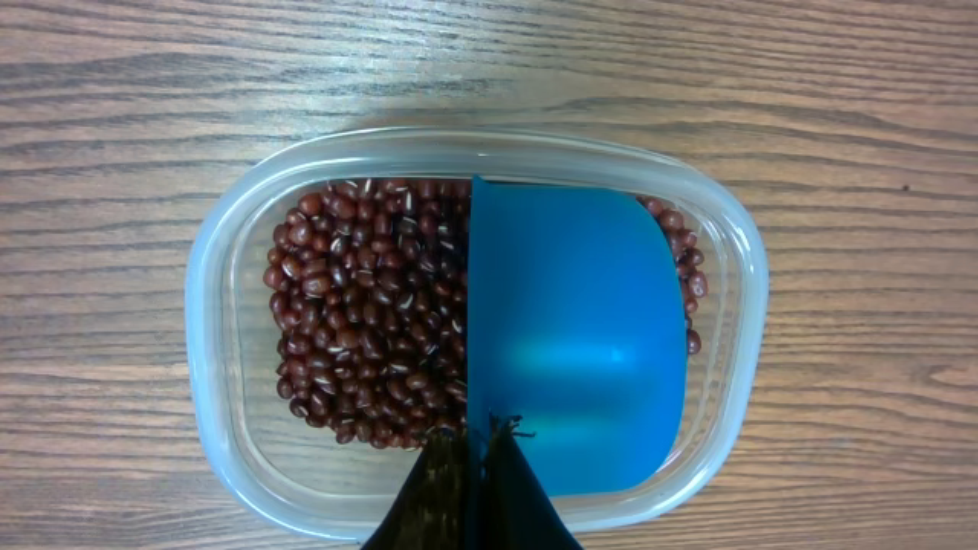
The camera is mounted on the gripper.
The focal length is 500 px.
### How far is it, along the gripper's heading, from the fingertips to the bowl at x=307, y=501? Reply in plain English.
To be level with the bowl at x=307, y=501, the gripper must still advance 3.4 centimetres.

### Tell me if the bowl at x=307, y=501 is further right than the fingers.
Nope

